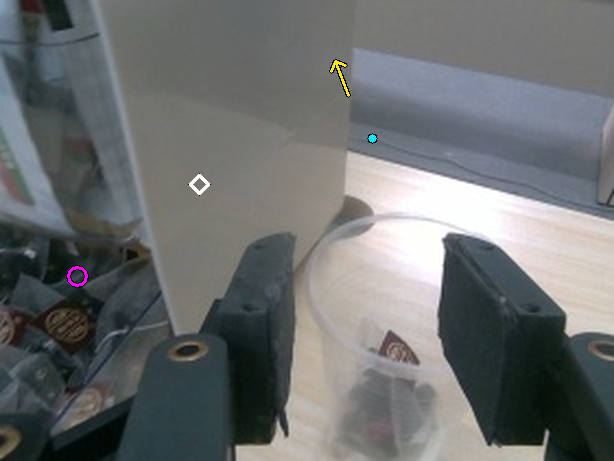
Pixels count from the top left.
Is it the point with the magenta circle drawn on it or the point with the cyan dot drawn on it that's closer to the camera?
Closer: the point with the magenta circle drawn on it
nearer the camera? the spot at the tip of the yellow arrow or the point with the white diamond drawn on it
The point with the white diamond drawn on it, by the look of it.
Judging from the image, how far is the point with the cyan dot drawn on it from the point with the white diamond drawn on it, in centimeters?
~161.6 cm
